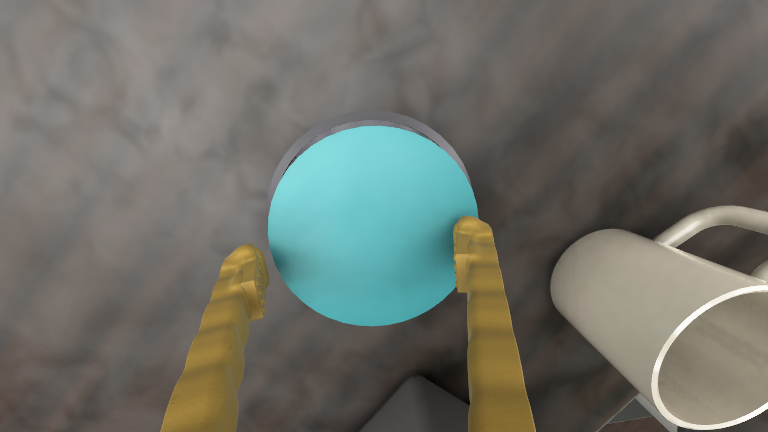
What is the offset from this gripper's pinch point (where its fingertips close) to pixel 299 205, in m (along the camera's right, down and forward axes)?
(-0.029, -0.024, -0.012)

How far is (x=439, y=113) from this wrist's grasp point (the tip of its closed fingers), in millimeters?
90

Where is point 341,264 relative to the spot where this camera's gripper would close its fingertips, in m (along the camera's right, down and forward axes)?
(-0.010, 0.007, -0.002)

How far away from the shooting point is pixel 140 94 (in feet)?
0.561

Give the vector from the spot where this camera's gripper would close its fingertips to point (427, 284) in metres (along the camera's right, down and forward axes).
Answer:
(0.036, 0.019, 0.006)

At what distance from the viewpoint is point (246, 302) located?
13.2 cm

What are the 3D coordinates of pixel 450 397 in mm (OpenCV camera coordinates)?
(47, 129, 232)

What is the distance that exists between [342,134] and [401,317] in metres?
0.105

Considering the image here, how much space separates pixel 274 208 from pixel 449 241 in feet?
0.298

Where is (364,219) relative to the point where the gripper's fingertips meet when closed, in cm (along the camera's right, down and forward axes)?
(0.2, -1.7, -0.8)

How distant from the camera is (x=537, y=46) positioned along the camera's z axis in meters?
0.181

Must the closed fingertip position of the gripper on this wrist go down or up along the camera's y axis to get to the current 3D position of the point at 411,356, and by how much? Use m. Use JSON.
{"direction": "down", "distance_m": 0.081}

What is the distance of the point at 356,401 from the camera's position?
238mm

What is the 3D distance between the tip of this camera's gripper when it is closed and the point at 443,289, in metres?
0.051

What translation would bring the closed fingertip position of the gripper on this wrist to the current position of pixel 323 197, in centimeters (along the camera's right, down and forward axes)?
(-1.7, -2.8, -1.2)

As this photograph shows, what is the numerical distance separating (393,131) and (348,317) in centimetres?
10.3

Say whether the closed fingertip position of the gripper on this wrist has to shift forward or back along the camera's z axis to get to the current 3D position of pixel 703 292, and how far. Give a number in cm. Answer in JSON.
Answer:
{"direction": "back", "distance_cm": 3.3}

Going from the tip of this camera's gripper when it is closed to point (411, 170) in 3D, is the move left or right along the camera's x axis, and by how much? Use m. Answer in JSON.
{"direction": "right", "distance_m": 0.026}

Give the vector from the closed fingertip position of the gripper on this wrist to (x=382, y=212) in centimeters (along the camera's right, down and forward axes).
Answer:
(1.2, -2.0, -0.8)

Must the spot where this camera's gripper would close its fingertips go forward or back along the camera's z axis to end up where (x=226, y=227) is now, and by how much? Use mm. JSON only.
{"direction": "forward", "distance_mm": 22}
